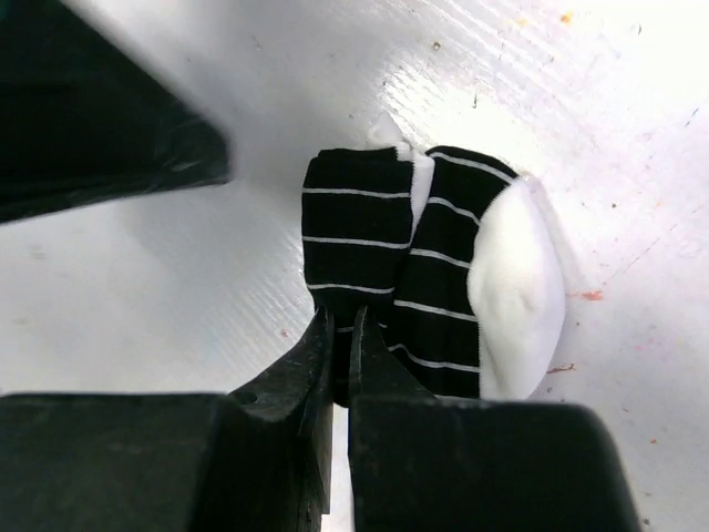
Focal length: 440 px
depth of the spot at pixel (285, 38) (centimetres) = 17.6
the spot at pixel (306, 323) camera depth (centimetres) = 17.8
range to the spot at pixel (686, 155) (centimetres) = 13.6
camera-to-spot at pixel (576, 345) distance (centimetres) = 14.8
